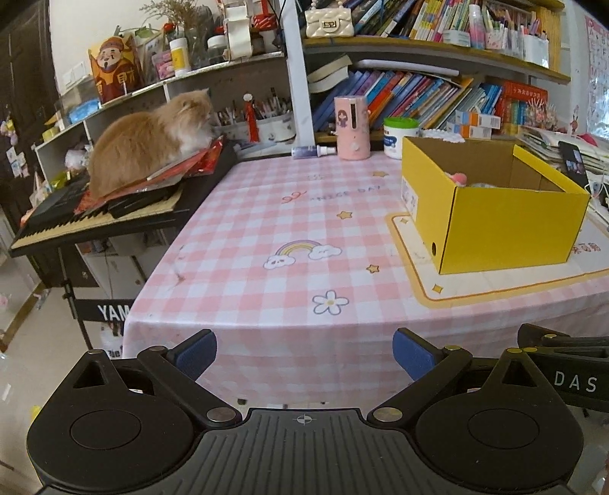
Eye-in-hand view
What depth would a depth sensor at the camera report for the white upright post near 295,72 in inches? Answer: 24.4 in
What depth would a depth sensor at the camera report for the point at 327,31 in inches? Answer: 21.6 in
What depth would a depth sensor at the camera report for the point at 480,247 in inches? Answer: 11.7 in
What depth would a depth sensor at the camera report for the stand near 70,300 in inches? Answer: 37.5 in
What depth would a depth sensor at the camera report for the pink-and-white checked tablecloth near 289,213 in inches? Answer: 19.3 in
